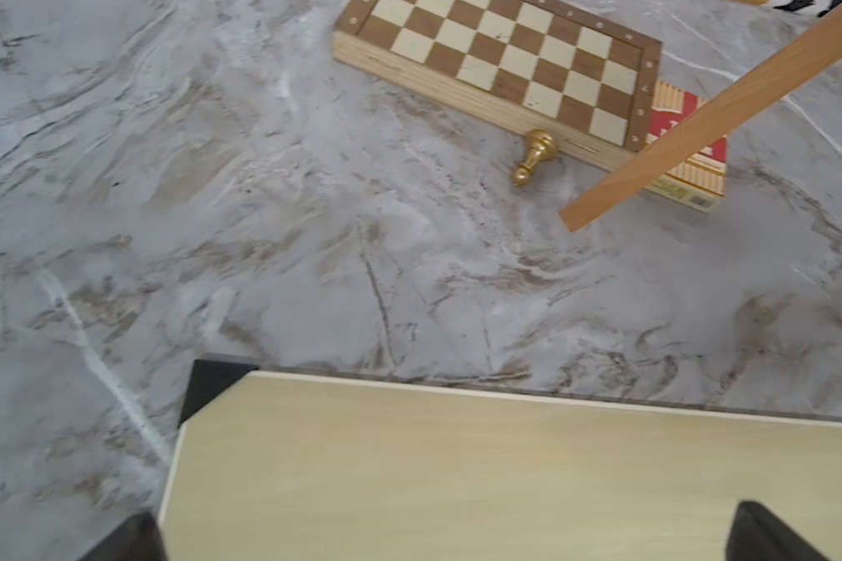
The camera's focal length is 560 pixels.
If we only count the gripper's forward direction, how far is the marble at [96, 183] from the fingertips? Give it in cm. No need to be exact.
25 centimeters
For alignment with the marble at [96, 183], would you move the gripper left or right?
left
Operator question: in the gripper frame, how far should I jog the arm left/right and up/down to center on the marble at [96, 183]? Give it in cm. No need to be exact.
21 centimeters left, then 5 centimeters down
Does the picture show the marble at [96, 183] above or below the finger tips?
above
